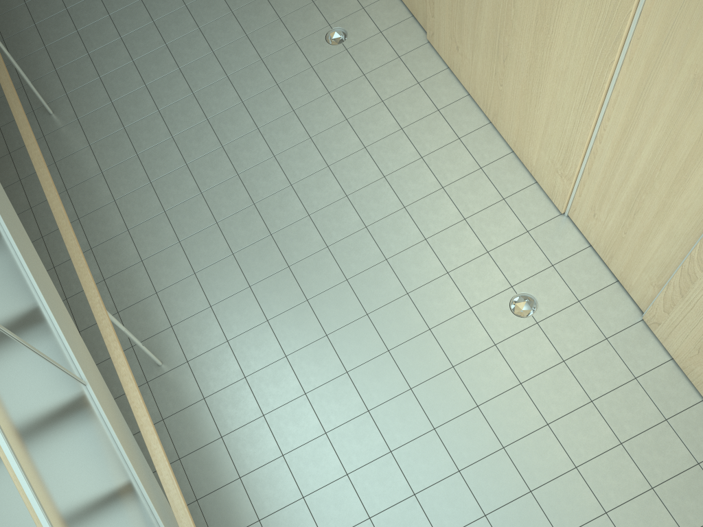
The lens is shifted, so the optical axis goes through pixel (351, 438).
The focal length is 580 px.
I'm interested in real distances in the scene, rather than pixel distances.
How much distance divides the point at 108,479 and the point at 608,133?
10.8 feet

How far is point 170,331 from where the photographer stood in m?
4.28

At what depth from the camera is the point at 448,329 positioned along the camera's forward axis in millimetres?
4017

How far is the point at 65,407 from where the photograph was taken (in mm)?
2563

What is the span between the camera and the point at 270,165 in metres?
4.59

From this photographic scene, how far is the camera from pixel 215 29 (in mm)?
5074

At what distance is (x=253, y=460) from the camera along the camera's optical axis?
3919 millimetres

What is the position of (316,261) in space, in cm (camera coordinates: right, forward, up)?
(-26, 430, 130)

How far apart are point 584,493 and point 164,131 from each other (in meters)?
4.32

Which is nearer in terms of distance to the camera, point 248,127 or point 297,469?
point 297,469

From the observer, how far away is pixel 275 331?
4.17 meters

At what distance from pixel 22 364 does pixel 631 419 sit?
3385 mm

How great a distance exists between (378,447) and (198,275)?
193cm

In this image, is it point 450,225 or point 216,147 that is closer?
point 450,225

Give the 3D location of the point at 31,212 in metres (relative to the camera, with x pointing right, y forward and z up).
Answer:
(-2.61, 4.75, 1.84)

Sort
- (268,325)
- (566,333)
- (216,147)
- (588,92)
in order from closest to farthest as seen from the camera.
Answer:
(588,92) → (566,333) → (268,325) → (216,147)

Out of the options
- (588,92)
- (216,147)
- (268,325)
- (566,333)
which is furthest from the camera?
(216,147)

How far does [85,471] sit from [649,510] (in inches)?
123

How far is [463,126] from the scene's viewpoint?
4477 millimetres

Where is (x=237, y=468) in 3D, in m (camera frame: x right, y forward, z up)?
(-0.77, 3.92, -0.20)

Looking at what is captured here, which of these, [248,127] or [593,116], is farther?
[248,127]

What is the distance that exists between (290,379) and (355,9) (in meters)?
3.38

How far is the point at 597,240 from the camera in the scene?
3951 millimetres
